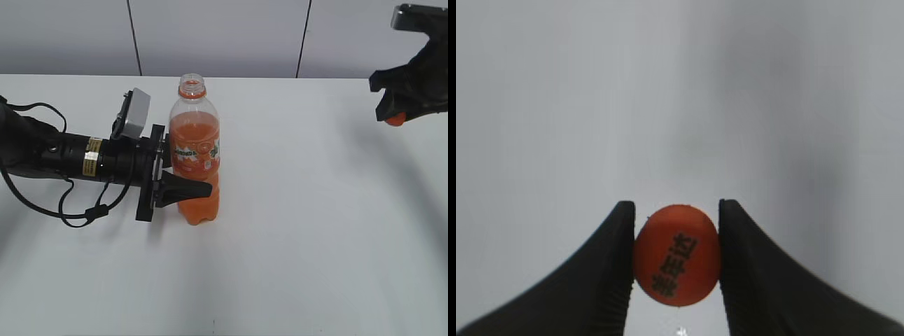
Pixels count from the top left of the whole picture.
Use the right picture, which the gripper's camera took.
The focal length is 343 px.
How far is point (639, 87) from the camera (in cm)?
24.2
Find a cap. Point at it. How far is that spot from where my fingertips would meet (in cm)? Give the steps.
Where the fingertips would meet: pixel (678, 227), depth ≈ 12.1 cm
Cap: pixel (677, 255), depth ≈ 10.6 cm
Ahead = object depth − fingertip depth = 10.6 − 12.1 = -1.5 cm
Right of the fingertips ≈ 0.0 cm
Down from the fingertips ≈ 0.5 cm
Straight-line distance = √(ahead² + right² + down²) = √((-1.5)² + 0.0² + 0.5²) = 1.6 cm
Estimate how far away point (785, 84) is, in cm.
23.1
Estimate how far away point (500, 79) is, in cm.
25.2
